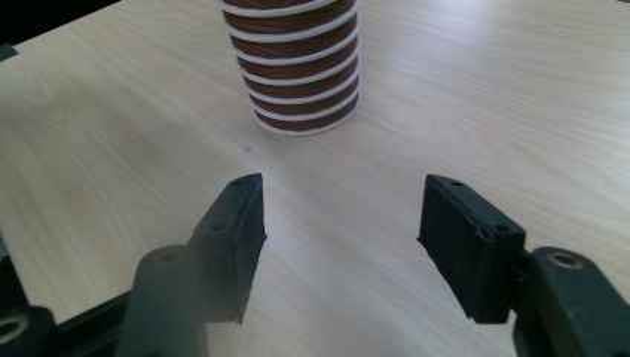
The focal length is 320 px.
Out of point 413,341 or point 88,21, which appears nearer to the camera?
point 413,341

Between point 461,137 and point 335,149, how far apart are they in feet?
0.279

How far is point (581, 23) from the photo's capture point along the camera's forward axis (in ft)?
0.939

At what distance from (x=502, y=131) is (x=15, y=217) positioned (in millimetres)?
334

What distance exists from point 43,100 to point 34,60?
0.104 m

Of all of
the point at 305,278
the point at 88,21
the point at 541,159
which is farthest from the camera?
the point at 88,21

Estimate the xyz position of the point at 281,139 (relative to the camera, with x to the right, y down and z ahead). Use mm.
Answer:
(-24, -28, 236)

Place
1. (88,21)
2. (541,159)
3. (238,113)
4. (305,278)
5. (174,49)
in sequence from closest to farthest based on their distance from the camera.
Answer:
1. (305,278)
2. (541,159)
3. (238,113)
4. (174,49)
5. (88,21)

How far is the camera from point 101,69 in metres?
0.340

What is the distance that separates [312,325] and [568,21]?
342mm

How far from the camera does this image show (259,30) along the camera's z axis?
0.586ft

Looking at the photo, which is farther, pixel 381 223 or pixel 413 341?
pixel 381 223

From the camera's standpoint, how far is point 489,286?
0.075 m

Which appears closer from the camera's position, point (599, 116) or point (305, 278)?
point (305, 278)

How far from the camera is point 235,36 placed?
0.196 m

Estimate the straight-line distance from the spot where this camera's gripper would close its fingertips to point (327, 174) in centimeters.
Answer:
9.7

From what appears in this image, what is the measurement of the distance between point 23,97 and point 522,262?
43.2 centimetres

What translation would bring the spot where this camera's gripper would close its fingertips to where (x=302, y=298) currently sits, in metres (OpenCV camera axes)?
(-0.015, 0.053, 0.047)

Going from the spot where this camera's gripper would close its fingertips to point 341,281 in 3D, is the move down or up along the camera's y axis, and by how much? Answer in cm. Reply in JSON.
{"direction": "down", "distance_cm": 4.6}

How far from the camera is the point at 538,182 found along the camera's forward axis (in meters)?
0.187

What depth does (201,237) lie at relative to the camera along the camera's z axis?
2.78 inches

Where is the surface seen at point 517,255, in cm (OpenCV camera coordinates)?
(4.6, 1.7, 7.3)

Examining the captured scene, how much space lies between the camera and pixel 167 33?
0.375m

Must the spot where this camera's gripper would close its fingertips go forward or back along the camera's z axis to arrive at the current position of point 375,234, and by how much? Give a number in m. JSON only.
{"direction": "forward", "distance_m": 0.065}

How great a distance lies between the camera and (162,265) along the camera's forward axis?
0.064m

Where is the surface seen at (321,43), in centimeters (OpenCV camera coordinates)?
(0.4, -7.7, 18.6)
